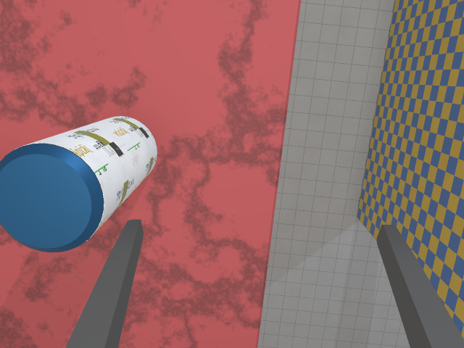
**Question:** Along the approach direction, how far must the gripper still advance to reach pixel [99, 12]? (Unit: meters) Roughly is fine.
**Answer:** 0.20 m

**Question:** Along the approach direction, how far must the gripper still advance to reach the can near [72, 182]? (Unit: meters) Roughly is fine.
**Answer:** 0.04 m

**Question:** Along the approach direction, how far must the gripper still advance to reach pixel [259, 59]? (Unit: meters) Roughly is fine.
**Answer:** 0.19 m

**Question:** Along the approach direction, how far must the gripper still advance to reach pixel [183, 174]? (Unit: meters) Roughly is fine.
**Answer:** 0.15 m

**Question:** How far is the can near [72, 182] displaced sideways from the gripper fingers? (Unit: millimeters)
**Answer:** left: 82 mm

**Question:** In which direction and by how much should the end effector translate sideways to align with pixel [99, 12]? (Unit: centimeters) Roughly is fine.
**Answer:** left: 11 cm

